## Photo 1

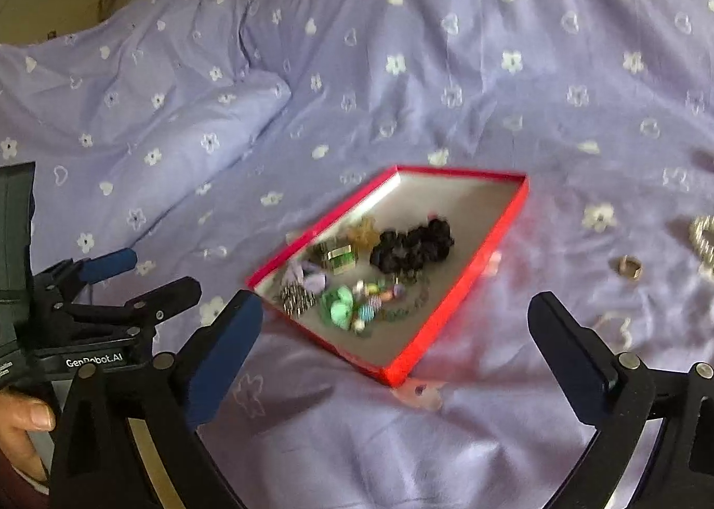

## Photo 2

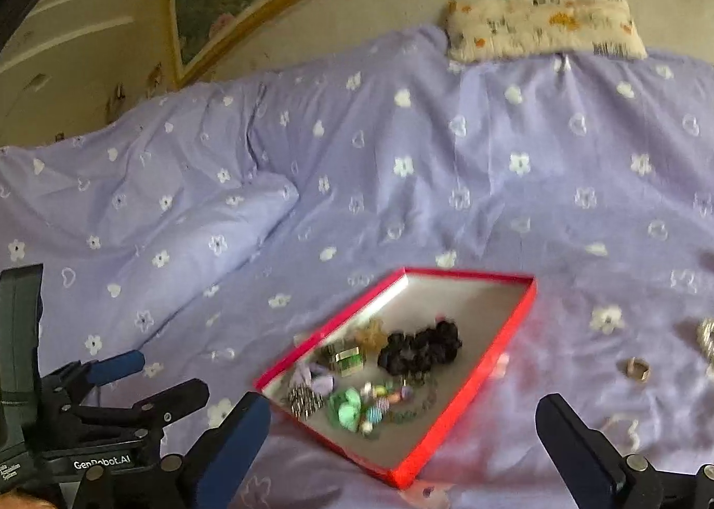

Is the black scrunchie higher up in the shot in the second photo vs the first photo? No.
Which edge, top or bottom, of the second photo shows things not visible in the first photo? Top.
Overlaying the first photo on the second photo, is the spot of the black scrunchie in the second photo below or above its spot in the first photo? Below.
